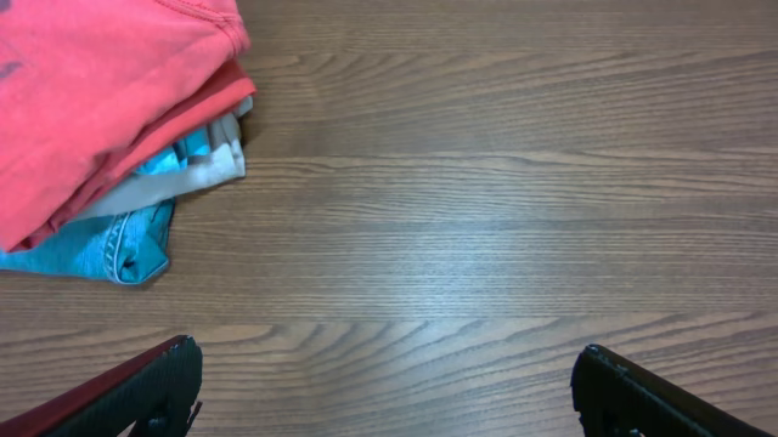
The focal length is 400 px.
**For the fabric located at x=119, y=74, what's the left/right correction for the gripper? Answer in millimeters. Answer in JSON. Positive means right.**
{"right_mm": -181}

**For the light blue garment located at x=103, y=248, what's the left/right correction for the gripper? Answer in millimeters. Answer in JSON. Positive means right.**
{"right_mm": -236}

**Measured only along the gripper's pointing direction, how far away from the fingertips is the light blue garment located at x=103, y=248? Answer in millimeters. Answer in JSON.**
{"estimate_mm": 208}

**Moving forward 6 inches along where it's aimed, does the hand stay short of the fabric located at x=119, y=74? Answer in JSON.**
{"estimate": true}

